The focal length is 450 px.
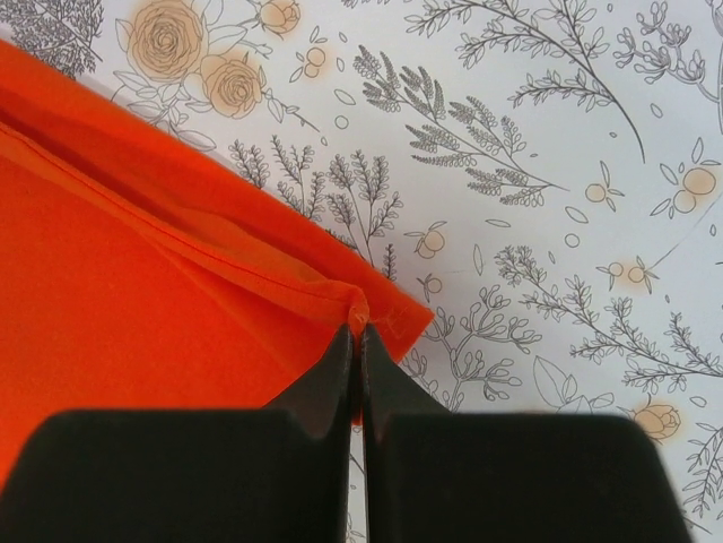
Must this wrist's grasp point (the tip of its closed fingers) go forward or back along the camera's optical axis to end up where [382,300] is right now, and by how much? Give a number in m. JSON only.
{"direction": "forward", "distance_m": 0.051}

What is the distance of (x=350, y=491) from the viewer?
2.99 inches

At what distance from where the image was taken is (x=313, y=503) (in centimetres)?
5.4

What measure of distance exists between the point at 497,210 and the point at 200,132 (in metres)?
0.14

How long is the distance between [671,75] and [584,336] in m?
0.12

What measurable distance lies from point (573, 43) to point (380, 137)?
0.302 feet

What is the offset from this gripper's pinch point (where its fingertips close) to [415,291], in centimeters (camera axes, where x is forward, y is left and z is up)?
(5.8, -2.6, 1.2)

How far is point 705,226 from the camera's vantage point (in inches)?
7.45

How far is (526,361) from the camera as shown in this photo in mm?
203

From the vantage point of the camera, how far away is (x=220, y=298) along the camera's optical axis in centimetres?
20.4

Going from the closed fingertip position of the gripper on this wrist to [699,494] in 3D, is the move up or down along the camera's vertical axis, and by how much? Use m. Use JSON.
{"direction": "down", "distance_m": 0.079}

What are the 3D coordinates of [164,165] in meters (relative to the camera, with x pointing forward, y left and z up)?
(0.208, 0.093, 0.052)

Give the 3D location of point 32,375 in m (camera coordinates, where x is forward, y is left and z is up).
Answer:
(0.217, 0.163, -0.049)

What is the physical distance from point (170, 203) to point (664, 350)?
0.23 meters

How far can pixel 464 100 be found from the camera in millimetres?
197

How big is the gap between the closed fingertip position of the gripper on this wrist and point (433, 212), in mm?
80

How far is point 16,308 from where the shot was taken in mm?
214

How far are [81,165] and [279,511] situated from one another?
0.23 metres

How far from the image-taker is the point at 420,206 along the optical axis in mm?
204

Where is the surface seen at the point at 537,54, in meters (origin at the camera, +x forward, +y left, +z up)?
(0.192, -0.077, 0.097)

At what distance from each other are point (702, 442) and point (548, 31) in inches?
7.65

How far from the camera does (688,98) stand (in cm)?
18.6
